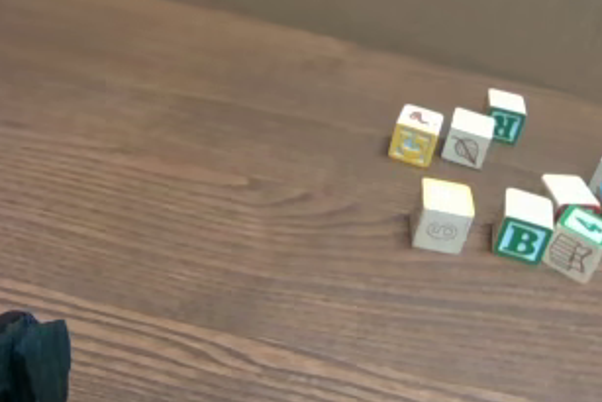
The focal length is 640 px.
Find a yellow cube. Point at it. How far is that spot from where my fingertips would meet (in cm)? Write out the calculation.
Where the fingertips would meet: at (353, 351), depth: about 9.5 cm
Yellow cube: at (420, 122), depth: about 45.3 cm
Ahead = object depth - fingertip depth = 45.3 - 9.5 = 35.8 cm
Right of the fingertips: about 4.4 cm
Down from the fingertips: about -3.6 cm
Distance = sqrt(ahead^2 + right^2 + down^2) = sqrt(35.8^2 + 4.4^2 + (-3.6)^2) = 36.2 cm
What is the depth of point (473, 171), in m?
0.466
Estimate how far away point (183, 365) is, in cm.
28.0
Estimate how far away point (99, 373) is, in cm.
26.8
